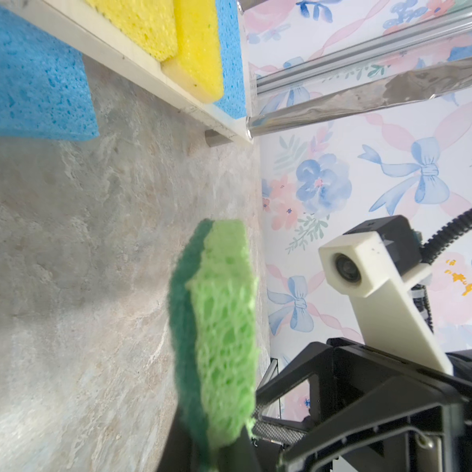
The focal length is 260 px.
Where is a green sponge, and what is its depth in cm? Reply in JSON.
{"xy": [210, 389], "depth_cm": 6.3}
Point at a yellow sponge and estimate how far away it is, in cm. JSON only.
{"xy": [194, 67], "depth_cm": 19.3}
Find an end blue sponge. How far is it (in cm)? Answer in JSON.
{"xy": [19, 76], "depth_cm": 14.9}
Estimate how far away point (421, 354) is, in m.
0.151
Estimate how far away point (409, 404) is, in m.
0.123
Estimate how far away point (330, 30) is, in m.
0.592
